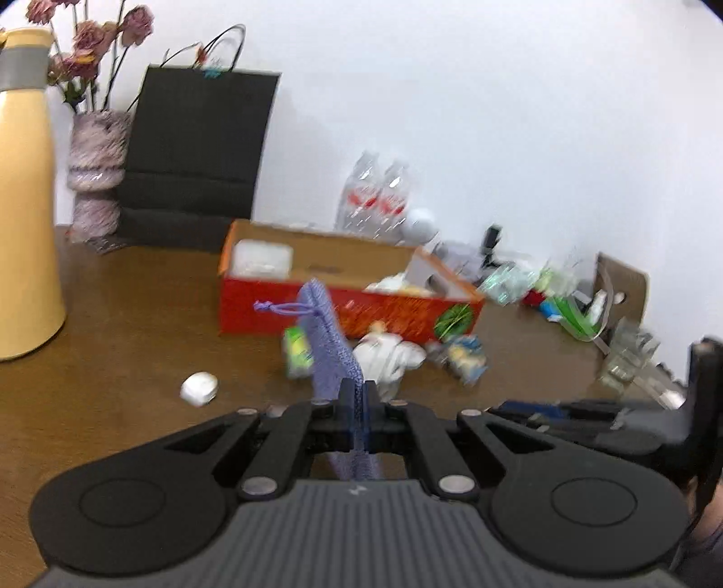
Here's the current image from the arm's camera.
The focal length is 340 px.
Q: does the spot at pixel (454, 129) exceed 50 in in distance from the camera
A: No
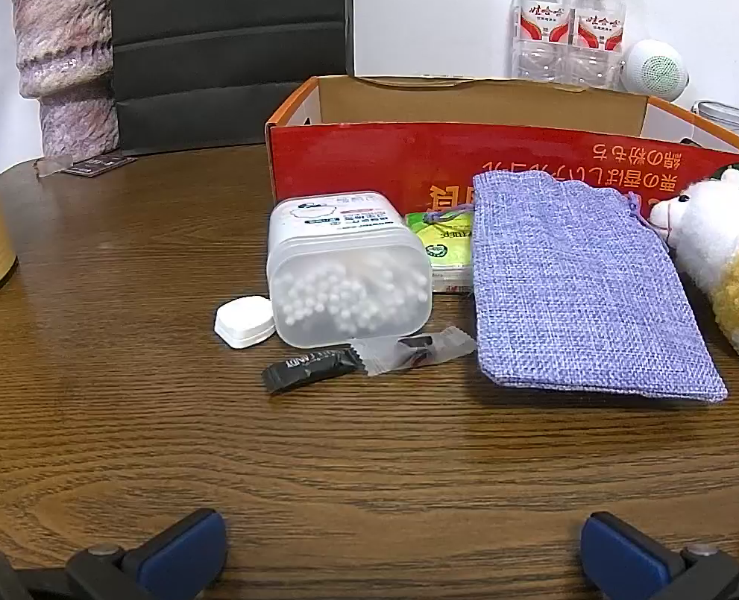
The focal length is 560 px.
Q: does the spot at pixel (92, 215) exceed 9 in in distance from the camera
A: Yes
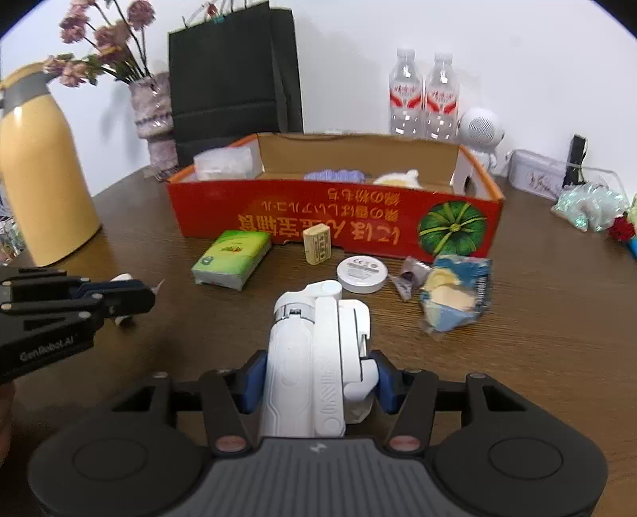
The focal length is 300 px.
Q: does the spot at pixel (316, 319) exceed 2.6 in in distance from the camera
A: Yes
